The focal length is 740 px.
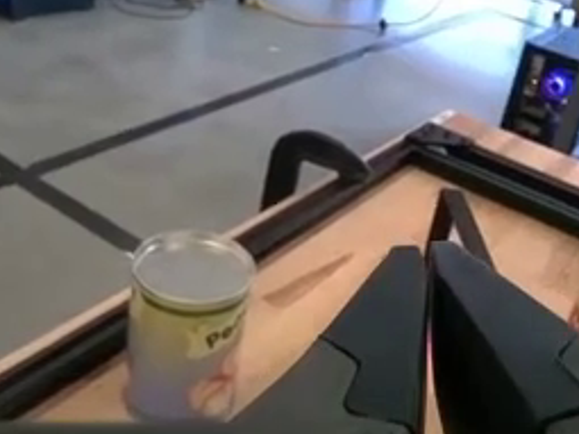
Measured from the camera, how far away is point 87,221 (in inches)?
84.67

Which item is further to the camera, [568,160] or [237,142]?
[237,142]

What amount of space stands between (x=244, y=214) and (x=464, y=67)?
6.651 ft

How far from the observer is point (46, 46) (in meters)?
3.20

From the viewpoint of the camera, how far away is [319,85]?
3.30m

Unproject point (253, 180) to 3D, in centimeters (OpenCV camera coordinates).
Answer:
(-11.6, -12.6, 248.5)

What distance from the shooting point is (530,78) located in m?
2.74

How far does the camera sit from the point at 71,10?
3627 mm

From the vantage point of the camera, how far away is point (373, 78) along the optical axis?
137.66 inches

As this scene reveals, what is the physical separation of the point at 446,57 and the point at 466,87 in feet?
1.32

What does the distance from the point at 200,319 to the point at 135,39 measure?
3209mm

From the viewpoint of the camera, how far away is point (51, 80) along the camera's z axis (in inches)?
114.78

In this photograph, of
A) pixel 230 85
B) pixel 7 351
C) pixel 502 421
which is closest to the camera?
pixel 502 421

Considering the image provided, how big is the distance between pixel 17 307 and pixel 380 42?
2.71 metres

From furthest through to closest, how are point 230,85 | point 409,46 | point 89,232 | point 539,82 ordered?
point 409,46 > point 230,85 > point 539,82 > point 89,232

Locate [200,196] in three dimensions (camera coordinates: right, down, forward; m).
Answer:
(-0.272, -0.069, 2.350)

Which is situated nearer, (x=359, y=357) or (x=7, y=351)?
(x=359, y=357)

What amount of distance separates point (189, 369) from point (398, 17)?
169.58 inches

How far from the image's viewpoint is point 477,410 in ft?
0.26

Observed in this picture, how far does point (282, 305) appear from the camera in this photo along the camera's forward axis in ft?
1.85

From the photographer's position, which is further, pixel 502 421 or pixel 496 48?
pixel 496 48

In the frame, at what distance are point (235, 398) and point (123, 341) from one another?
3.23 inches

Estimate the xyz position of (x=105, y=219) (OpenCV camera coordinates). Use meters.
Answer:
(-0.519, 0.001, 2.163)
